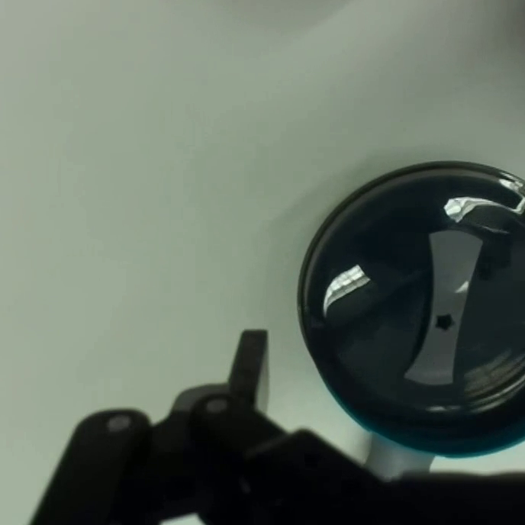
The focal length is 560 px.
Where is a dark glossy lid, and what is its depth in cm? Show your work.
Location: (446, 285)
Edges: (394, 439), (497, 170)
Size in pixels = √((497 - 394)² + (439 - 170)²) = 288 px
Real size ≈ 11.5 cm
Depth = focal length · real size / size in pixels = 560 · 11.5 / 288 = 22.4 cm
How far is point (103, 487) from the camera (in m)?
0.092
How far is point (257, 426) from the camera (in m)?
0.106
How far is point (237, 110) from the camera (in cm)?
25.6
